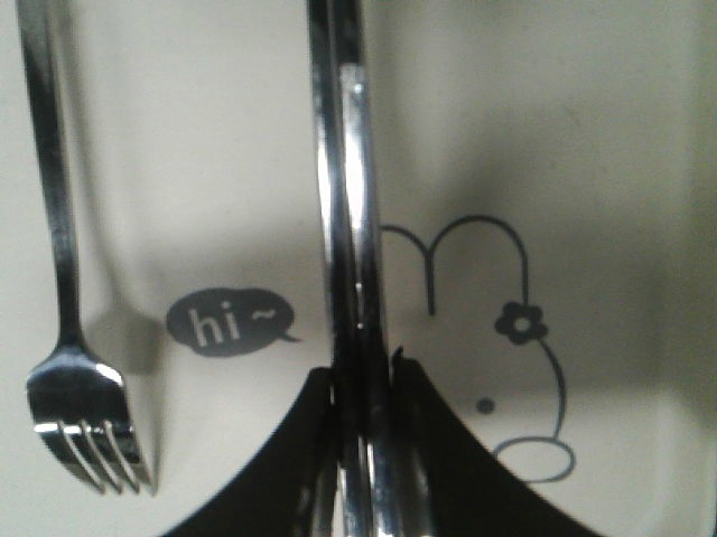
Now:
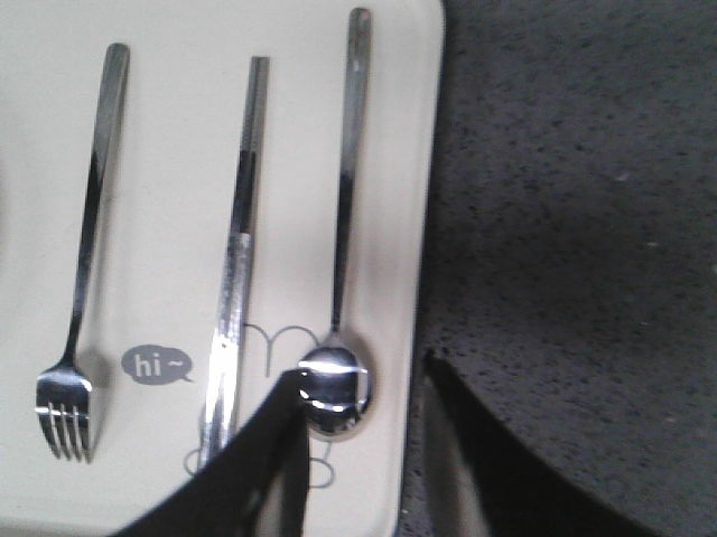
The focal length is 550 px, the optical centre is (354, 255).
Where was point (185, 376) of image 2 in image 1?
[285, 334]
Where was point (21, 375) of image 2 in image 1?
[1, 372]
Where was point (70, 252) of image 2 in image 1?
[20, 141]
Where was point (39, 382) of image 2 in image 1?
[31, 384]
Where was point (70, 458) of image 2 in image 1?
[121, 491]
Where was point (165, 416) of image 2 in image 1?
[261, 404]
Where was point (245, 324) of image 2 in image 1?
[379, 228]
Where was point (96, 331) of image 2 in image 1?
[108, 280]
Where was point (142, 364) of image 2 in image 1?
[205, 324]
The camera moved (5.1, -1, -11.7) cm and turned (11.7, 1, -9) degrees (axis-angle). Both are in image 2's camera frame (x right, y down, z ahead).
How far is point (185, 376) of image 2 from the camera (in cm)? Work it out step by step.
In image 1: (285, 334)
Lens distortion: small
With the camera's turn undone = (285, 334) rotated by (-11.7, -1, 9) degrees = (250, 440)
Disparity in x = 250 - 185 = 65 px
Pixels from centre = 250 - 354 = -104 px
Depth = (focal length × move right - pixels from centre × move ahead) / disparity = (550 × 5.1 - (-104) × (-11.7)) / 65 = (2805 - 1216.8) / 65 = 1588.2 / 65 = 24.4 cm
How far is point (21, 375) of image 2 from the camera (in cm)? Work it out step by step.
In image 1: (1, 372)
Lens distortion: small
With the camera's turn undone = (1, 372) rotated by (-11.7, -1, 9) degrees = (-58, 435)
Disparity in x = -58 - 21 = -79 px
Pixels from centre = -58 - 354 = -412 px
Depth = (focal length × move right - pixels from centre × move ahead) / disparity = (550 × 5.1 - (-412) × (-11.7)) / (-79) = (2805 - 4820.4) / (-79) = -2015.4 / (-79) = 25.5 cm
